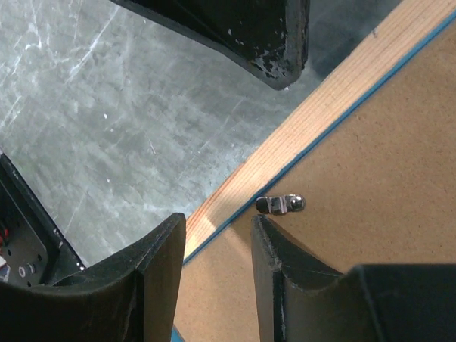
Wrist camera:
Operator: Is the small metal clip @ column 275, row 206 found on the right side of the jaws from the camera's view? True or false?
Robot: true
